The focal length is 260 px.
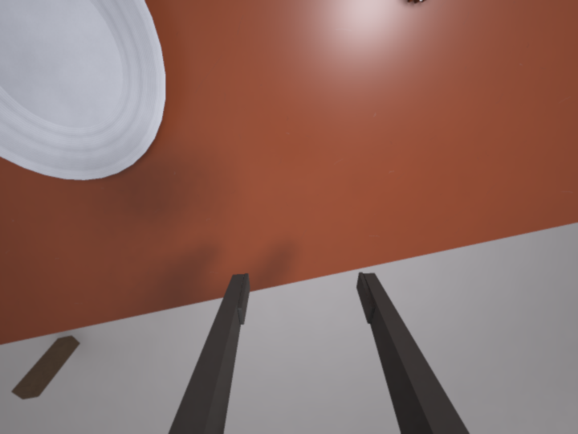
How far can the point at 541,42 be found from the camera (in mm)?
199

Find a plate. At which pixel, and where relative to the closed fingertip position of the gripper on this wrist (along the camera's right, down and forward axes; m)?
[79, 85], offset (-0.181, -0.144, 0.065)

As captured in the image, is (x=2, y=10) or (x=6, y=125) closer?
(x=2, y=10)

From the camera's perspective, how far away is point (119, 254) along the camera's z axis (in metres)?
0.30

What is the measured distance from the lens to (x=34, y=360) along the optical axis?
1642mm

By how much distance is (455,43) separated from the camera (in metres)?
0.20

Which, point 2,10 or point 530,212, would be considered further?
point 530,212

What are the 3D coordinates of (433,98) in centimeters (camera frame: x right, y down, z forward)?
(12.3, -10.1, 21.8)

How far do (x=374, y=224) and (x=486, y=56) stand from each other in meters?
0.17

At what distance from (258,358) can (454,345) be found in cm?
121.1

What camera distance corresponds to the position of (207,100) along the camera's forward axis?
0.719 feet

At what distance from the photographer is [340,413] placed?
196.7cm

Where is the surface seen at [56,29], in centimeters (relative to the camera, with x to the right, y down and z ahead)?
(-17.5, -14.1, 19.2)

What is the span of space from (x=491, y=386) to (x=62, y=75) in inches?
101.63

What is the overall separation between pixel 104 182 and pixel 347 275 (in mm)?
1181

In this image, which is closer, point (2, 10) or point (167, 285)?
point (2, 10)

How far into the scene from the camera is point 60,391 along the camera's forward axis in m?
1.82

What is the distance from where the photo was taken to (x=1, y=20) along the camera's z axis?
0.621 ft
